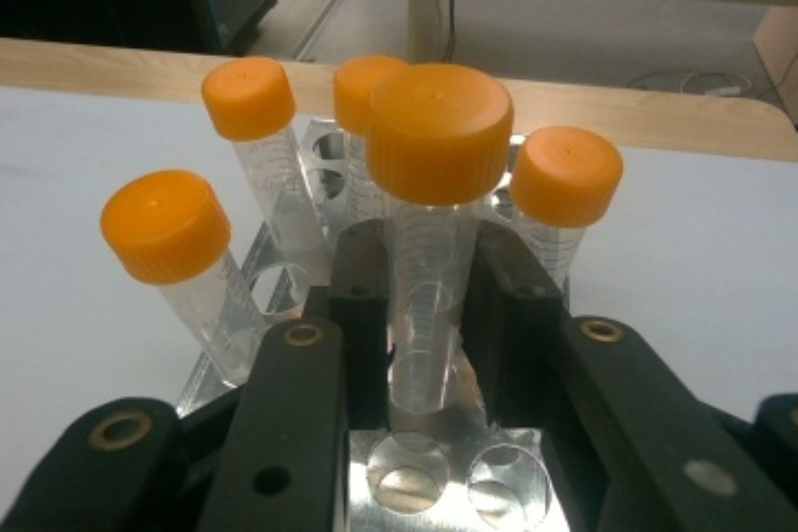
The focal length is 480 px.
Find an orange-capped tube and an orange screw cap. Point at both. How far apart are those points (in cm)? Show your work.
Orange-capped tube: at (568, 169), depth ≈ 9.4 cm
Orange screw cap: at (244, 89), depth ≈ 11.1 cm
Difference across the image ≈ 7.2 cm
Depth difference = 11.1 - 9.4 = 1.7 cm
Total distance = √(difference across the image² + depth difference²) = √(7.2² + 1.7²) = 7.4 cm
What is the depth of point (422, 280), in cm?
8.4
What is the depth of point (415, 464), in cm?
11.1
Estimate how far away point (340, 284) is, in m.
0.079
